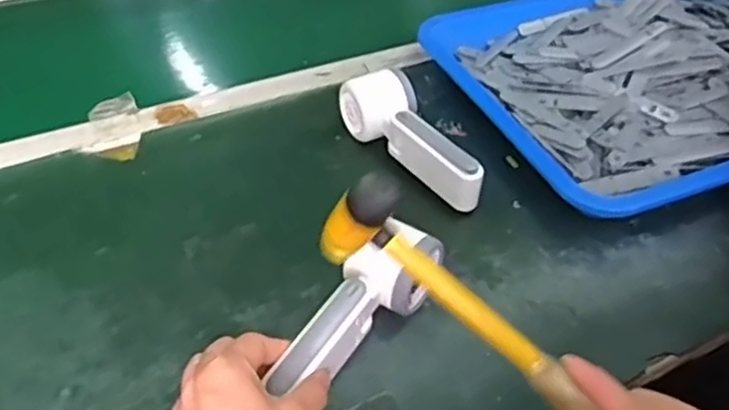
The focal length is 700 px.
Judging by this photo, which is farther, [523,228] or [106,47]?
[106,47]

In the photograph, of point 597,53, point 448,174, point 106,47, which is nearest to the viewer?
point 448,174

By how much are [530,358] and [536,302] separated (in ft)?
0.550

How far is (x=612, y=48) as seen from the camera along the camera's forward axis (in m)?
0.719

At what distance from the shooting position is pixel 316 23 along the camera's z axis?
5.844 feet

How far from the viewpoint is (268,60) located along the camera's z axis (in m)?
1.827

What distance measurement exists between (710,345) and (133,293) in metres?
0.415

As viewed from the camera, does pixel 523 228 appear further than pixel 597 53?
No

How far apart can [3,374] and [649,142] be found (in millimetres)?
543

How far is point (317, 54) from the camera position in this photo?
182.4cm

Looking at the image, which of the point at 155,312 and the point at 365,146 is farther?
the point at 365,146

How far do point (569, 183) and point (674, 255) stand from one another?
3.86 inches

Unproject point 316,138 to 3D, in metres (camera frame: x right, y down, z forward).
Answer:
(-0.045, -0.062, 0.655)

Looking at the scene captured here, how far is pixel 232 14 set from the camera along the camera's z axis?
5.686 feet

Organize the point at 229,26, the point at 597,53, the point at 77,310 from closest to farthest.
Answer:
the point at 77,310, the point at 597,53, the point at 229,26

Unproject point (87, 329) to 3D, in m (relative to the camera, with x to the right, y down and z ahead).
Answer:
(-0.192, 0.086, 0.488)

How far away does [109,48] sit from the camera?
1028 mm

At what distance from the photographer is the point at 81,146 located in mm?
633

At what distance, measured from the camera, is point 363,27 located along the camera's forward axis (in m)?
1.780

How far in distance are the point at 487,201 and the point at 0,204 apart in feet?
1.306

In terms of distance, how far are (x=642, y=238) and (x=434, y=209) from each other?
0.170 metres

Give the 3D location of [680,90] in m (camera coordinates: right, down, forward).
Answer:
(0.300, -0.109, 0.669)

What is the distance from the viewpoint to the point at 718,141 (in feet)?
2.039
